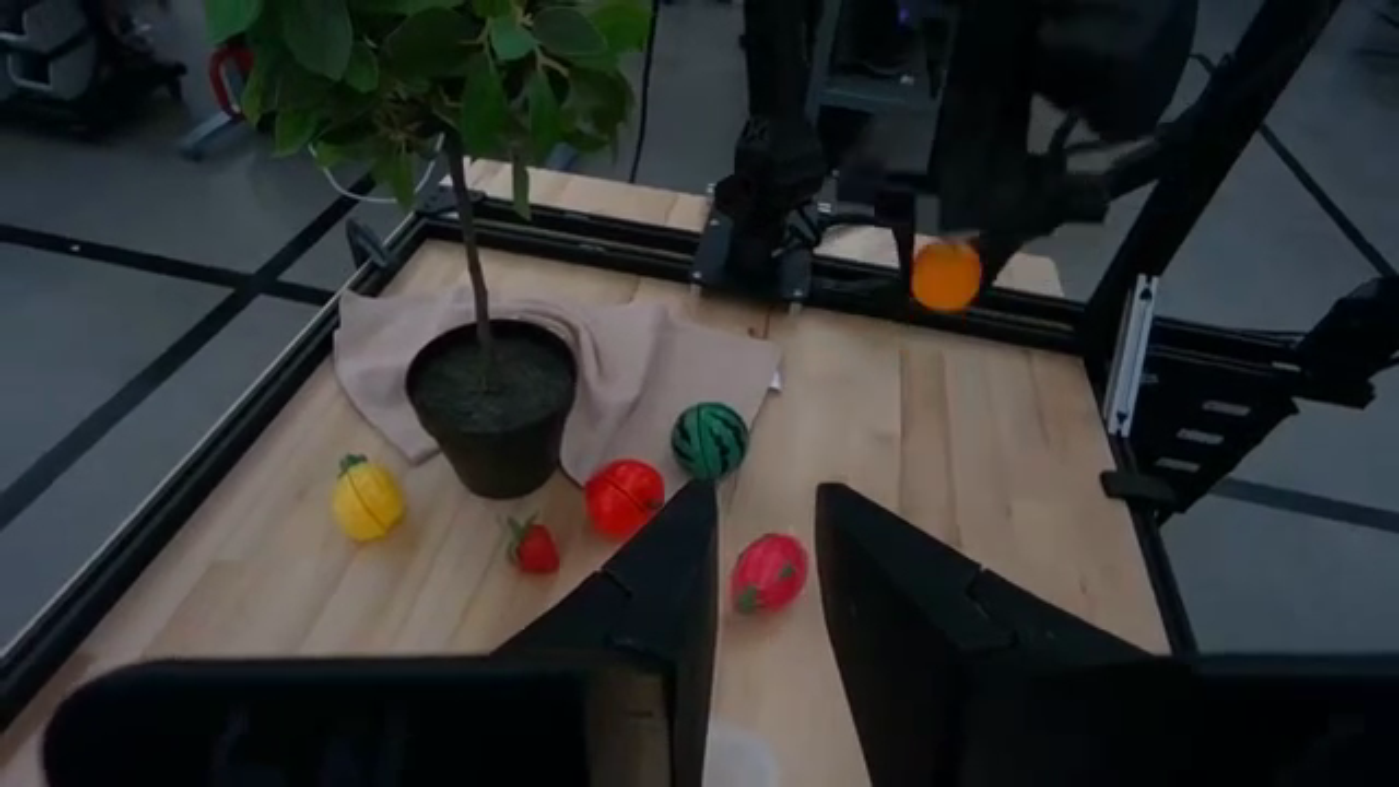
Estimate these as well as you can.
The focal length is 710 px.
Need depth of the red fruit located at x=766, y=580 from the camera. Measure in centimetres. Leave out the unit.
48
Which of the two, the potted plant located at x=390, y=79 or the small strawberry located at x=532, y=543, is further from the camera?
small strawberry
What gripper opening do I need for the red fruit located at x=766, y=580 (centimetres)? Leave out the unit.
5
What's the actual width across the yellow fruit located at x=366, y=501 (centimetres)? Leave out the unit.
5
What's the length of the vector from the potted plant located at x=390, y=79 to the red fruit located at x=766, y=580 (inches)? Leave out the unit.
14
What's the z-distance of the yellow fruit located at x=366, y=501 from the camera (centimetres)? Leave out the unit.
50
